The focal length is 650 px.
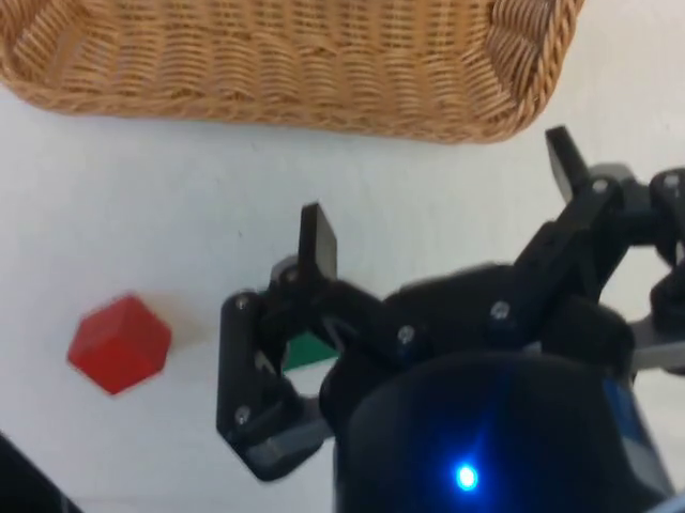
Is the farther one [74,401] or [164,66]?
[74,401]

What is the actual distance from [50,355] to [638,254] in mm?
475

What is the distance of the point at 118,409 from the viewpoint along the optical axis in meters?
0.580

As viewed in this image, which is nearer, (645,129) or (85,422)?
(645,129)

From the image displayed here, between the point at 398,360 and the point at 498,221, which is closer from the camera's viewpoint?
the point at 398,360

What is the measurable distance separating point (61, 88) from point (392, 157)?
0.205 meters

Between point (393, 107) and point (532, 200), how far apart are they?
152mm

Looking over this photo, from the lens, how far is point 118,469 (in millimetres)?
632

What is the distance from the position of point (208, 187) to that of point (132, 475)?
33.9 cm

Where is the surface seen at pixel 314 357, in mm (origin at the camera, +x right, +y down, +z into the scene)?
(-23, 66, 482)

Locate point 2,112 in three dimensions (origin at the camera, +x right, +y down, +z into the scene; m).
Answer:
(-0.213, -0.097, 0.409)

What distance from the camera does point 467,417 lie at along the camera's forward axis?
0.361 ft

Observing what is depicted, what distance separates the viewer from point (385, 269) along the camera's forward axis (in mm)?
499

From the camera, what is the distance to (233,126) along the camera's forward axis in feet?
1.380

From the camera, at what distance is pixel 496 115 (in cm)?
36.7

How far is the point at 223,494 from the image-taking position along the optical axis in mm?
663

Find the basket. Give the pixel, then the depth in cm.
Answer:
[321, 75], 37.0 cm

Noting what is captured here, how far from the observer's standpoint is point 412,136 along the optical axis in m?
0.365
